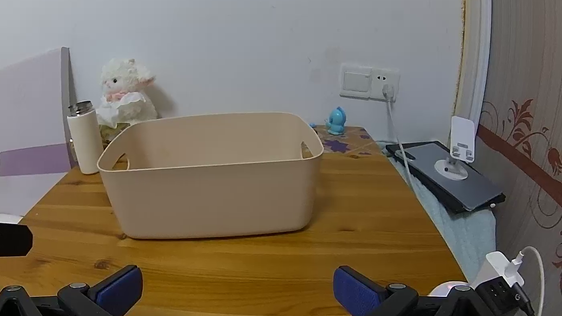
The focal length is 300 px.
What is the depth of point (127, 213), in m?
0.374
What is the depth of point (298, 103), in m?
0.791
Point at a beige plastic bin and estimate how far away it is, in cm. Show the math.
Pixel: (231, 173)
Endpoints: (103, 182), (318, 169)
Size in pixels = sqrt((318 - 103)^2 + (182 - 169)^2) = 215 px
Real size: about 26.8 cm
Distance = focal length * real size / size in pixels = 300 * 26.8 / 215 = 37.4 cm
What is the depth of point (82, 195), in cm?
52.9
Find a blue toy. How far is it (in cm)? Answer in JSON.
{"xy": [336, 121], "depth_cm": 72.0}
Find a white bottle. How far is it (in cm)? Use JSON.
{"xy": [82, 117], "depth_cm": 53.4}
